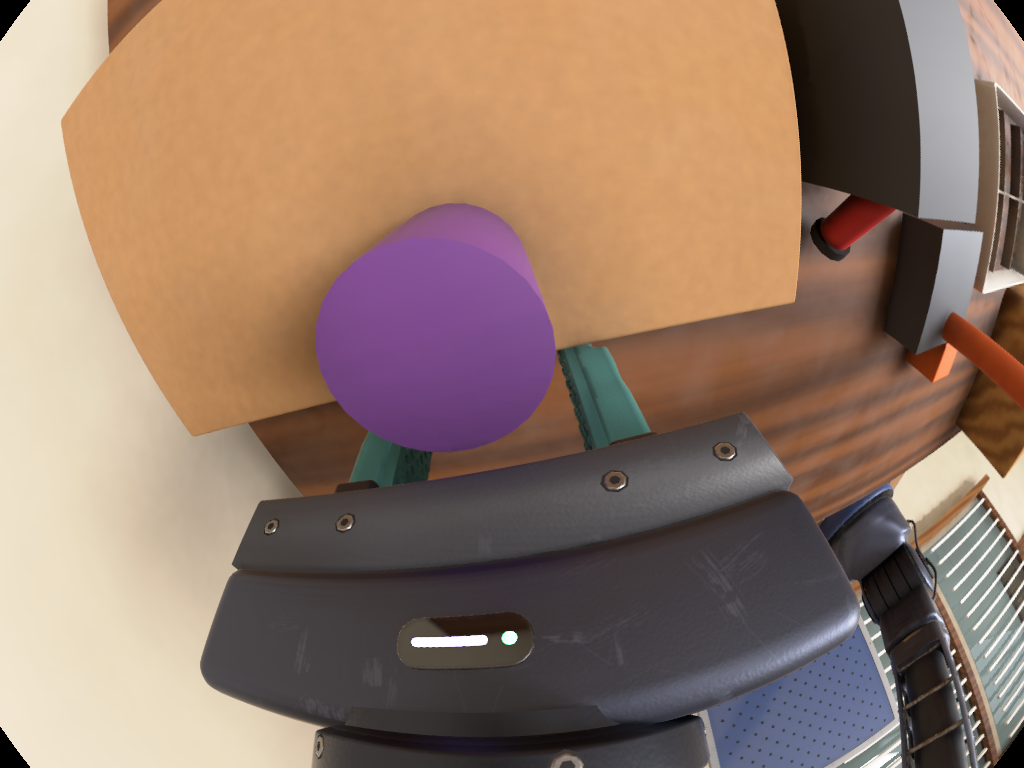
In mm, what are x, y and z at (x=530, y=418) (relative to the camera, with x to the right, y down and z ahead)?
(11, 21, 221)

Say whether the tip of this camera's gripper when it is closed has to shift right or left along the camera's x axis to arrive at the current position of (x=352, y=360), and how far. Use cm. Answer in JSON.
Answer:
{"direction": "left", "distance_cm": 2.2}

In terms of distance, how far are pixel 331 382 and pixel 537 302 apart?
41 mm

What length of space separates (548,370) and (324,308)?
0.135ft

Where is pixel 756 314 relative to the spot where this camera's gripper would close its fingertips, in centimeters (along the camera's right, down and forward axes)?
(15.4, -2.9, 3.5)

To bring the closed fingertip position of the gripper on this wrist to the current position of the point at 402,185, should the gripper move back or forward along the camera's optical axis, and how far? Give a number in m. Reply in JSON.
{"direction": "back", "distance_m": 0.063}

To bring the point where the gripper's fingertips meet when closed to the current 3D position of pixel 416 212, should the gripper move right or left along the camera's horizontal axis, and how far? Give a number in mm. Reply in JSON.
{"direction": "left", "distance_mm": 20}

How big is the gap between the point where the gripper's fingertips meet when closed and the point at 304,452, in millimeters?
171

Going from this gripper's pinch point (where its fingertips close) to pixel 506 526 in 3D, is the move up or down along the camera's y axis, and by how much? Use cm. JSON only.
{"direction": "down", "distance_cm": 3.5}

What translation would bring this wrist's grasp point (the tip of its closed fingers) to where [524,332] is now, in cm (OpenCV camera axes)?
(0.9, 0.4, -9.1)

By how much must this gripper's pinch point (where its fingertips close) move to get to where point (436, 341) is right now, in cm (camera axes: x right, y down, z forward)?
(-0.6, 0.6, -9.2)

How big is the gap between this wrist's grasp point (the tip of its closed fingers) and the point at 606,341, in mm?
72

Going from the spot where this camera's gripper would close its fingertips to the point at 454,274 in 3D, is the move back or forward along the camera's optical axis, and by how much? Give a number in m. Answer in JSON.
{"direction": "back", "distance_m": 0.097}

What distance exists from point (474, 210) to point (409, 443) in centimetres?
5.8

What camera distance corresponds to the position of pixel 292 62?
63 millimetres

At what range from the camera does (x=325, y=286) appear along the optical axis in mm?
104

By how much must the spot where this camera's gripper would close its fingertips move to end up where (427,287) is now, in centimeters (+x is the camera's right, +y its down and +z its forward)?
(-0.6, -0.3, -9.6)

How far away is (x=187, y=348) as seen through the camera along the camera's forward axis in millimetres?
110

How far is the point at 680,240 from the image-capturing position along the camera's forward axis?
10.1 cm

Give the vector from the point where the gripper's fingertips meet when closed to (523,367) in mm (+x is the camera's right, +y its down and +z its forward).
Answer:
(9, 10, -87)
